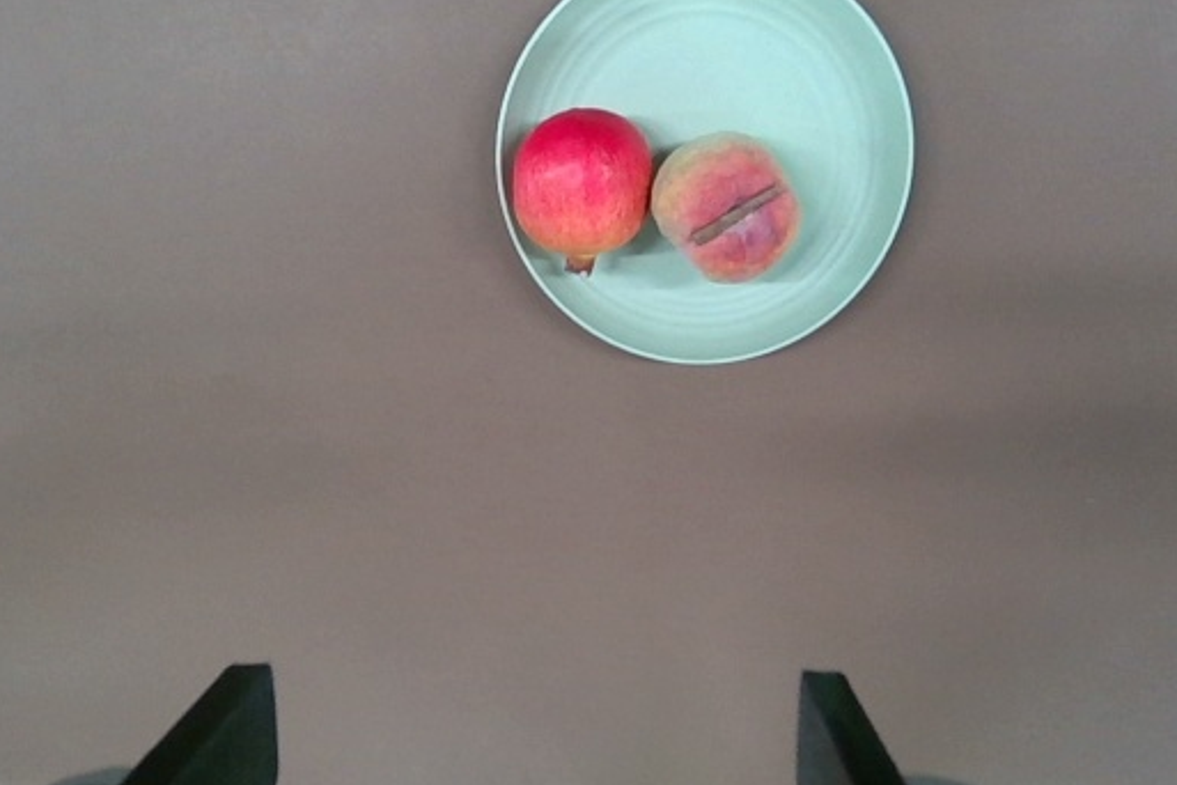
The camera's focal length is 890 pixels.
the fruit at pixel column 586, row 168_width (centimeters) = 7.5
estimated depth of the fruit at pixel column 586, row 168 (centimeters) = 45.0
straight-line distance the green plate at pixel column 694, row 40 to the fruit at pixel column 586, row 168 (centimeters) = 10.4
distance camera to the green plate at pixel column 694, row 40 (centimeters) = 48.5
